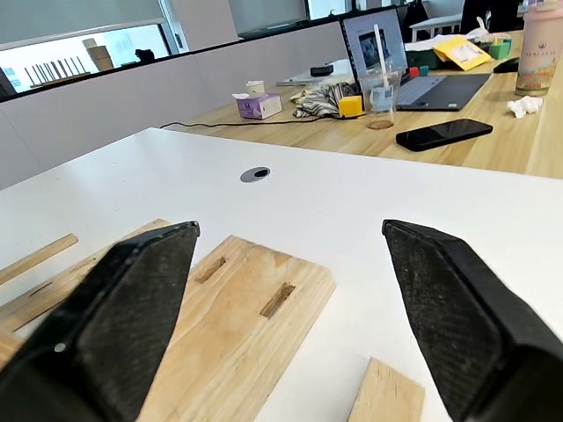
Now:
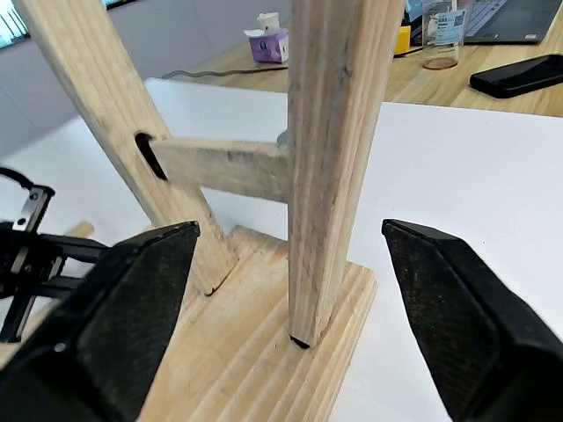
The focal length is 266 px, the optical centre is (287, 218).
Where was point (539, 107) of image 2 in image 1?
[440, 158]
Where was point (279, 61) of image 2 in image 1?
[260, 118]
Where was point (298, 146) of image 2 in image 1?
moved
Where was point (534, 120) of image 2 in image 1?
[428, 166]
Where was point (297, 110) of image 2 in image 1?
moved
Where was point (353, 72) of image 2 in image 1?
moved
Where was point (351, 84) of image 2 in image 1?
moved
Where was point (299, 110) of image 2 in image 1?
moved
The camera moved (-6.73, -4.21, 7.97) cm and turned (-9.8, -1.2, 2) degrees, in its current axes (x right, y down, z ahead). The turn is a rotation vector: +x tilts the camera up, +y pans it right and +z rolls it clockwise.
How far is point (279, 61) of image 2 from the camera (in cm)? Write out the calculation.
Match in image 1: (260, 118)
Lens distortion: small
With the camera's turn undone = (260, 118) rotated by (9.8, 1.2, -2) degrees = (259, 63)
Disparity in x = 259 - 279 = -20 px
Pixels from centre = 259 - 287 = -28 px
Depth = (focal length * move right - pixels from centre * move ahead) / disparity = (266 * (-6.73) - (-28) * 7.97) / (-20) = (-1790.18 - (-223.16)) / (-20) = -1567.02 / (-20) = 78.4 cm
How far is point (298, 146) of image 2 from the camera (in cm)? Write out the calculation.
Match in image 1: it moved, so can't triangulate
Depth ≈ 8.4 cm
